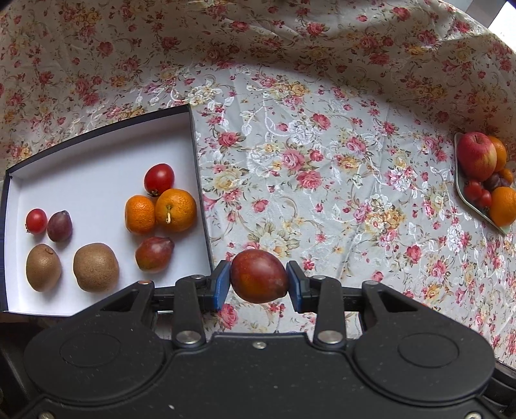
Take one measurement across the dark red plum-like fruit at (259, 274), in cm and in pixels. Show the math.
Actual size ≈ 3.3 cm
Edge pixels: (259, 249), (259, 303)
Size in the image = 303 − 249 = 54 px
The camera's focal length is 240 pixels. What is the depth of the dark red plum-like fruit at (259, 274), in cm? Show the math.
Distance = focal length × actual size ÷ size in the image = 240 × 3.3 ÷ 54 = 14.7 cm
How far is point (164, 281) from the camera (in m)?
0.228
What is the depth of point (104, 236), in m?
0.235
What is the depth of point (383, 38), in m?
0.242
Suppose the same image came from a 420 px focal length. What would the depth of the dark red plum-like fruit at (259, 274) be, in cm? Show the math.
Distance = focal length × actual size ÷ size in the image = 420 × 3.3 ÷ 54 = 25.7 cm
